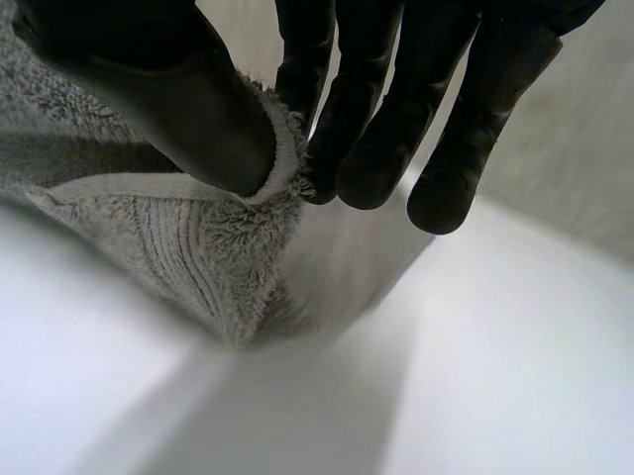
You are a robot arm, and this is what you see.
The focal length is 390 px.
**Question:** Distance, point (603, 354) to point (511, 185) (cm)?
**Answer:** 31.0 centimeters.

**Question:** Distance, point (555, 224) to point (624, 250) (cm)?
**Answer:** 10.3 centimeters.

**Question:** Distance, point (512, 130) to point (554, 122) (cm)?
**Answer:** 5.5 centimeters.

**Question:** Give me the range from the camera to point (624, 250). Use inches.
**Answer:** 23.1 inches.

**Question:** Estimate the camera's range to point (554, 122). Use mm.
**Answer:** 566 millimeters.

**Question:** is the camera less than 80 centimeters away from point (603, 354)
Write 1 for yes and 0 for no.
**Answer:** 1

